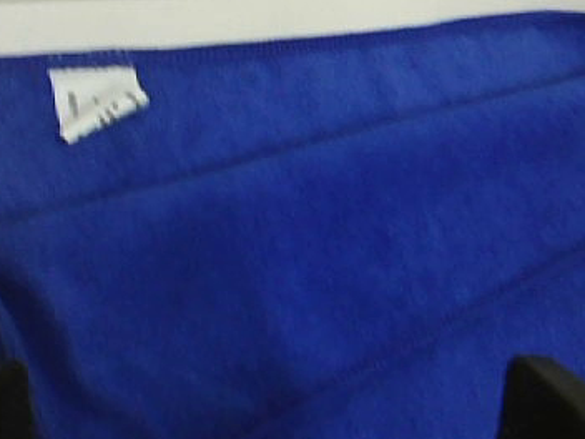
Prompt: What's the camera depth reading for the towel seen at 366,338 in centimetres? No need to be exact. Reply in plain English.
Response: Roughly 24 cm.

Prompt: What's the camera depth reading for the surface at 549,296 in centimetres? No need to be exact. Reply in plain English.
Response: Roughly 29 cm.

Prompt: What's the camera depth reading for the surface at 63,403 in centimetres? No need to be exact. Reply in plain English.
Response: Roughly 19 cm.

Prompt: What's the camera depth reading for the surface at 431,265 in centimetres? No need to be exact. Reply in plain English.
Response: Roughly 27 cm.

